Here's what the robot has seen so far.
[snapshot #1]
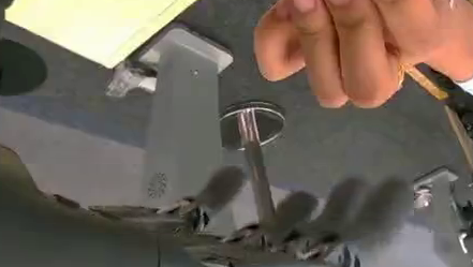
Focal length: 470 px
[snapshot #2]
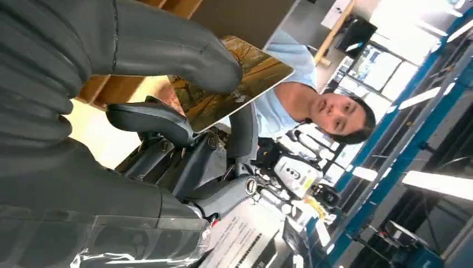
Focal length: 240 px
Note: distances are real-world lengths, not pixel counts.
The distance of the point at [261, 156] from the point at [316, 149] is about 0.48m.
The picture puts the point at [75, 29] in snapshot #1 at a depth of 0.55m.
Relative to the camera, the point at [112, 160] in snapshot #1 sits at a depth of 2.22m.
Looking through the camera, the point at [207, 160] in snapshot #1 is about 1.48m away.
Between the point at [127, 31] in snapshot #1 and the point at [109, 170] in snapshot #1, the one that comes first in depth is the point at [127, 31] in snapshot #1.
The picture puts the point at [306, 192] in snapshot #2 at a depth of 2.04m.
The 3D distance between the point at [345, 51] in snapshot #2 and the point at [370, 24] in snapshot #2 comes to 0.41m.
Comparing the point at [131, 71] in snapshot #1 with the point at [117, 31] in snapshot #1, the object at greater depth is the point at [131, 71] in snapshot #1.
